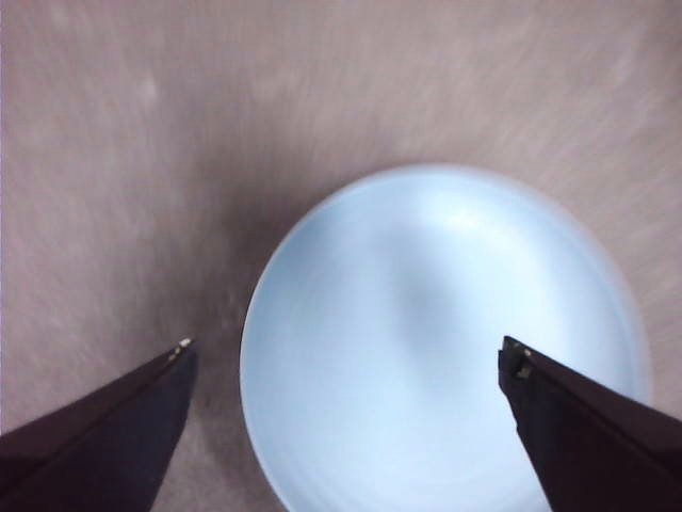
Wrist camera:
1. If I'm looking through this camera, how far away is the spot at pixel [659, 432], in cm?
Its depth is about 8.2 centimeters.
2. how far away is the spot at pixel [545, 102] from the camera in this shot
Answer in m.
The spot at pixel [545, 102] sits about 0.310 meters away.
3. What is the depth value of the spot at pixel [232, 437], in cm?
Around 24.1 centimeters.
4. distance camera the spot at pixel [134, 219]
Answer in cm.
About 27.0 centimeters from the camera.
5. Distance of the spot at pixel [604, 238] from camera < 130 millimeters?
no
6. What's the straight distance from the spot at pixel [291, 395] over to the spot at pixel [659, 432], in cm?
I get 18.4 centimeters.
